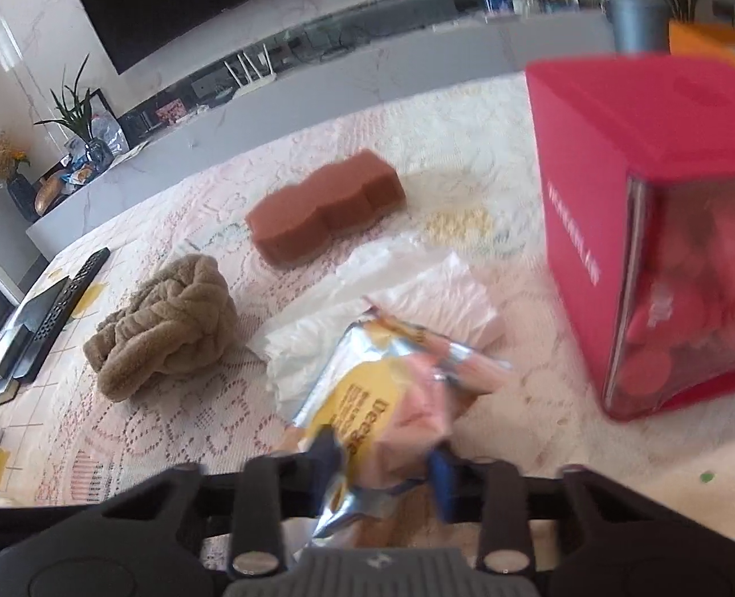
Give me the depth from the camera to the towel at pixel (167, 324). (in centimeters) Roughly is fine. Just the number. 22
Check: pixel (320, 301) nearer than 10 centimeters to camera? no
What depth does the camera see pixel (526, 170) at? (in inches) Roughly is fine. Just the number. 12
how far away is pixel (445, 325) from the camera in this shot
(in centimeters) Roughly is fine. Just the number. 20
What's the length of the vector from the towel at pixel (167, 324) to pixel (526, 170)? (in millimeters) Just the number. 279
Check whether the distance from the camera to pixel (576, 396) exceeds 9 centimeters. yes
